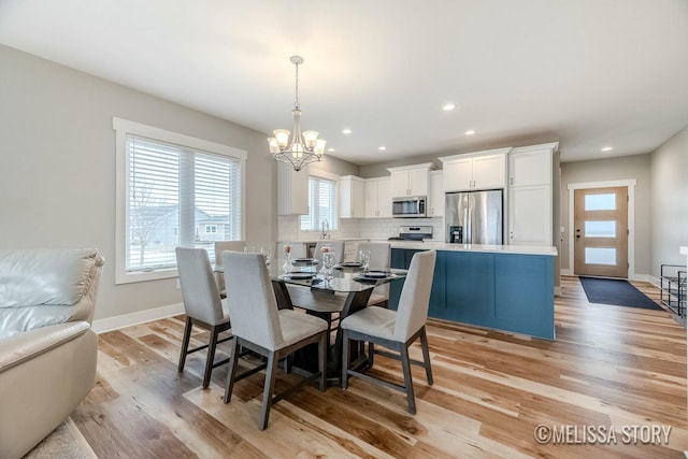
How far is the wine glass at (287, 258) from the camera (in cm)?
268.8
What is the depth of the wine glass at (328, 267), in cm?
248.0
